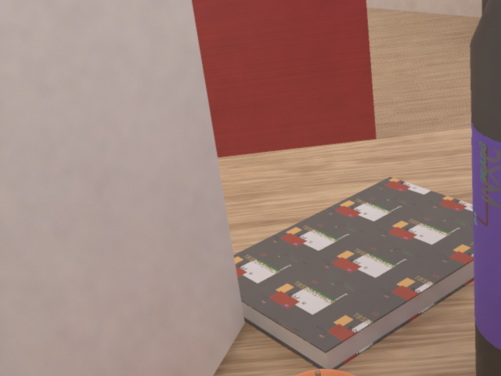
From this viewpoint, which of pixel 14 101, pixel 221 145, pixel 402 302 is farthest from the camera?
pixel 221 145

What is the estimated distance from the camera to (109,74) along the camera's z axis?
1.128ft

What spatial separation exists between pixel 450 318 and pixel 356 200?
0.149 meters

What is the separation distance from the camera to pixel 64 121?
0.314m

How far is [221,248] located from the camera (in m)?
0.464

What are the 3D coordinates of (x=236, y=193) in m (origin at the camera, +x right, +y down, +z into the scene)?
(-0.013, 0.005, 0.685)

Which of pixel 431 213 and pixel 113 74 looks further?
pixel 431 213

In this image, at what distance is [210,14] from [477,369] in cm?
152.3

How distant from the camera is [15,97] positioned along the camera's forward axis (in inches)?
11.22

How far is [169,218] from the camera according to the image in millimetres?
400

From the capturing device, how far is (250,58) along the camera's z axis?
6.175 ft

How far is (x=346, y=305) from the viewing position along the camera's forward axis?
0.480 meters

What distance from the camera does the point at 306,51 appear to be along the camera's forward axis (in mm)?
1872

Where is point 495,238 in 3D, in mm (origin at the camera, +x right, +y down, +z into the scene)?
(113, 23, 363)

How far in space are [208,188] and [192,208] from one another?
0.073 ft

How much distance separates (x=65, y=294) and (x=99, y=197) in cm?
4.5

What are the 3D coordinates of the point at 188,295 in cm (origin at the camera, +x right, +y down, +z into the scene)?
(-3.3, 5.8, 42.4)

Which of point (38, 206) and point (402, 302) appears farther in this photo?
point (402, 302)

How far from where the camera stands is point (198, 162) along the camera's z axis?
43.0 cm

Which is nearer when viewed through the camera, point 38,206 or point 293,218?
point 38,206

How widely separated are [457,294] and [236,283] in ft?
0.465

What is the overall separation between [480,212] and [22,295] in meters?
0.209

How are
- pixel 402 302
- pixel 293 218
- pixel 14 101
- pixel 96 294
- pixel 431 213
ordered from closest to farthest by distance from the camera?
pixel 14 101, pixel 96 294, pixel 402 302, pixel 431 213, pixel 293 218
